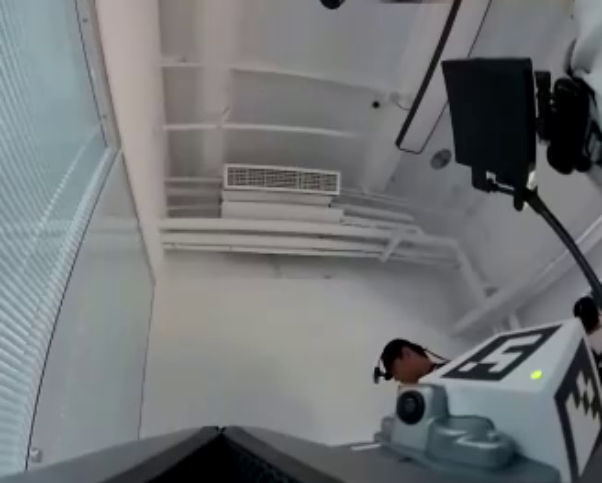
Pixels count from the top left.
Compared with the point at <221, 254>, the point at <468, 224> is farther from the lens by 60 cm.
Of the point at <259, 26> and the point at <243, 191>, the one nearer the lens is the point at <259, 26>.
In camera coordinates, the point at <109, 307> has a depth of 86 cm.
